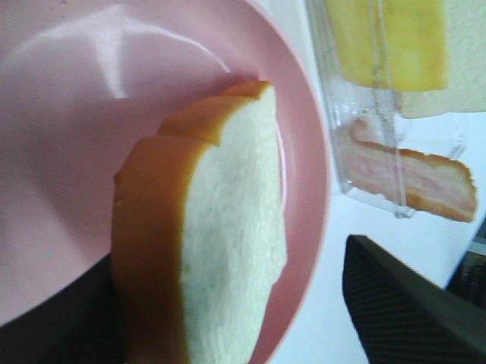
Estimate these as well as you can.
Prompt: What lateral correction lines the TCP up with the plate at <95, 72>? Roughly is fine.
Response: left 6 centimeters

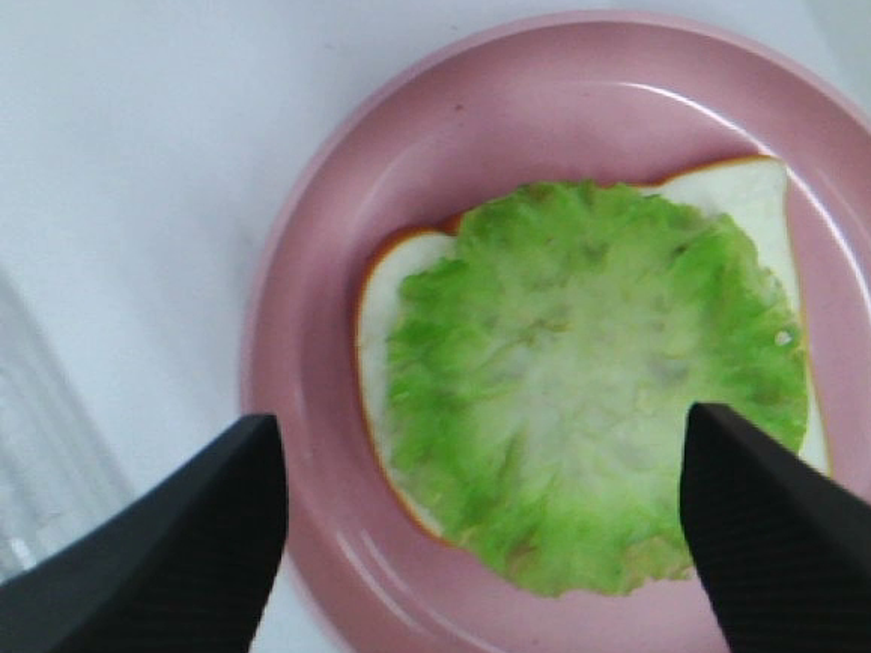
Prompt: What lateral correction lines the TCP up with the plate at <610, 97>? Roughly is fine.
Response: right 4 centimeters

